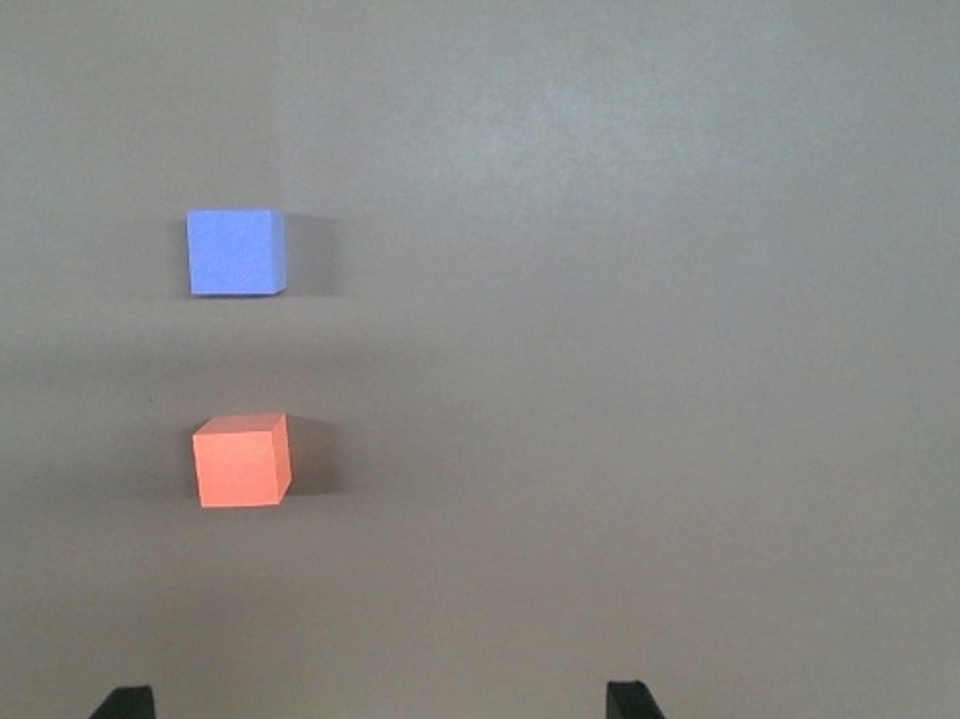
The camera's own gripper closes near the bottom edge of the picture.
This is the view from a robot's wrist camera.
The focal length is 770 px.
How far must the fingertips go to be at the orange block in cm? The gap is 44.9cm.
